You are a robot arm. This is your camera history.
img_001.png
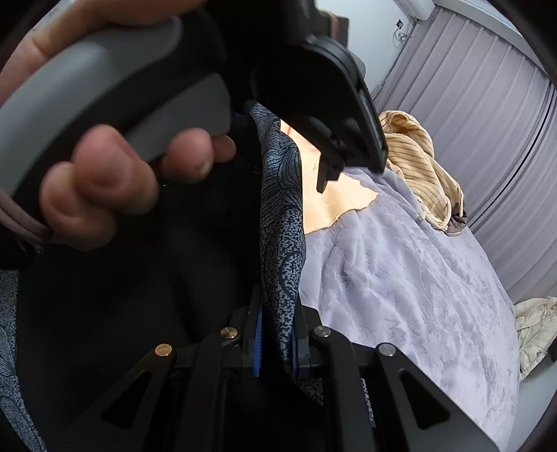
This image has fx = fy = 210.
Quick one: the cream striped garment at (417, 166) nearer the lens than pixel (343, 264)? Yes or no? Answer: no
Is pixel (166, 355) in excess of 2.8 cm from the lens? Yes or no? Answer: yes
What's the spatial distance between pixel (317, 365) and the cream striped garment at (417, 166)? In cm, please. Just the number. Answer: 73.1
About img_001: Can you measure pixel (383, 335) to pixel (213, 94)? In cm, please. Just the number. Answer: 25.1
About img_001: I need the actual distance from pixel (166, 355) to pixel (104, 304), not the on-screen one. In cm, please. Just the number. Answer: 8.4
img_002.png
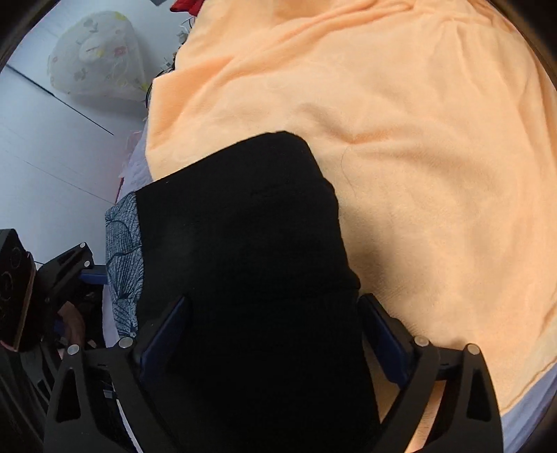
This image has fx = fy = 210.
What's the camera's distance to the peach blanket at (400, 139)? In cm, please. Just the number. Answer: 10.1
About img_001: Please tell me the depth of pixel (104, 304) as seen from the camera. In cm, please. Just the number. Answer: 10.5
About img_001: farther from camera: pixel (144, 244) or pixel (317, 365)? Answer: pixel (144, 244)
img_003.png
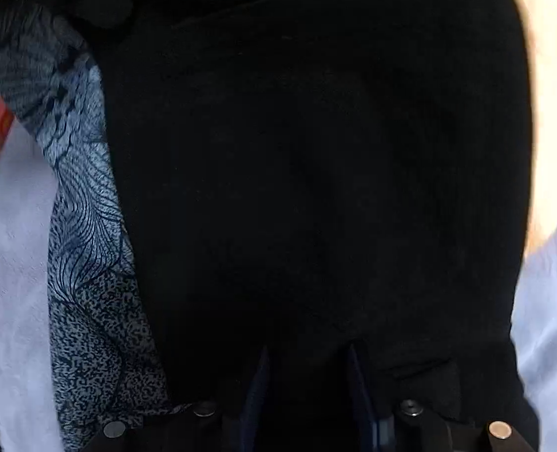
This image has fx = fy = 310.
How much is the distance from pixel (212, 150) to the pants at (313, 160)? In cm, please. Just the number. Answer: 3.9
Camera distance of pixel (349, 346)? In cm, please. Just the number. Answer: 10.4
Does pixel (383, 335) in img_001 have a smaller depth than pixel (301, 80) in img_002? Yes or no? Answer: no
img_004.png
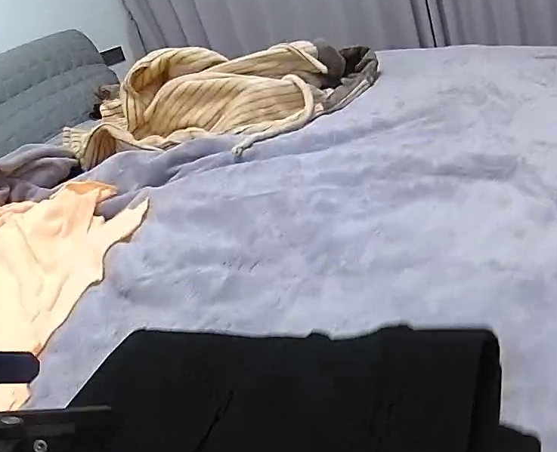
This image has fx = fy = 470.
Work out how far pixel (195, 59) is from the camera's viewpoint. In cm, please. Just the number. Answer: 101.1
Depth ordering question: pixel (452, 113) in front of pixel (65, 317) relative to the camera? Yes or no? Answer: no
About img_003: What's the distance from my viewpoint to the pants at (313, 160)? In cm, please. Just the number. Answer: 11.2
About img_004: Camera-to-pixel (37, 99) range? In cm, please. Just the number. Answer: 158.0
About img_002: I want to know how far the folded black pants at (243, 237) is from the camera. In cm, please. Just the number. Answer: 10.8
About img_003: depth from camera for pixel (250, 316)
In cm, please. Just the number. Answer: 10.7
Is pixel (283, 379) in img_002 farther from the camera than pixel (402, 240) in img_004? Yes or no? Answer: no
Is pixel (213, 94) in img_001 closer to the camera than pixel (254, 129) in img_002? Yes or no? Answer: yes
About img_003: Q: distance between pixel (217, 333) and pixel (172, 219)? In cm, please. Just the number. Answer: 4.7
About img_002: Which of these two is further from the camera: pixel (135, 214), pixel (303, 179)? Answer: pixel (135, 214)
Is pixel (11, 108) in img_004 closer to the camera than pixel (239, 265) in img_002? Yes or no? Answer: no
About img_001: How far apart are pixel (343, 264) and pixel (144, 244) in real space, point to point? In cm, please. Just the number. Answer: 20.5
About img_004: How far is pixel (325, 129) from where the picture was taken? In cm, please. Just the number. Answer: 77.7
